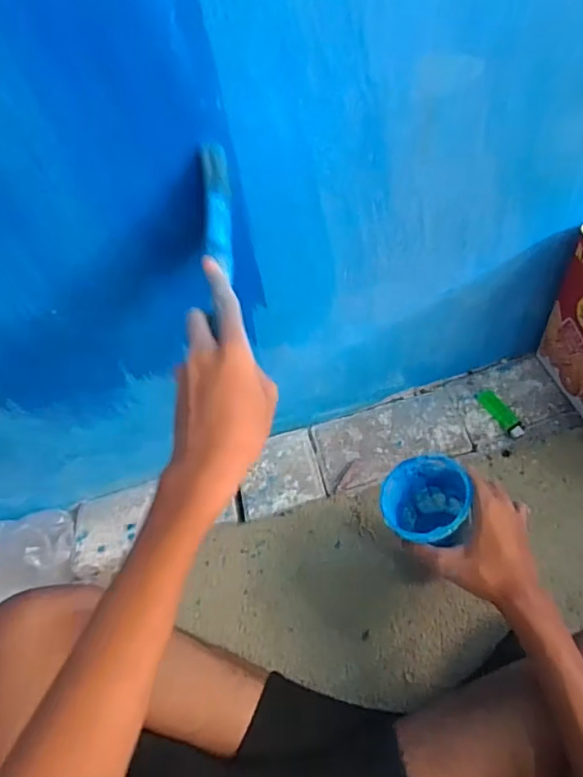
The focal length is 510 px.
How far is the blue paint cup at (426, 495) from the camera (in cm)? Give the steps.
Edges: (379, 501), (474, 501)
Real size ≈ 10.3 cm
Size in pixels = 474 - 379 = 95 px
Distance = focal length × real size / size in pixels = 510 × 10.3 / 95 = 55.3 cm
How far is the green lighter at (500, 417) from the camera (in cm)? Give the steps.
Edges: (481, 391), (521, 436)
Real size ≈ 8.6 cm
Size in pixels = √((521 - 481)² + (436 - 391)²) = 60 px
Distance = focal length × real size / size in pixels = 510 × 8.6 / 60 = 73.1 cm
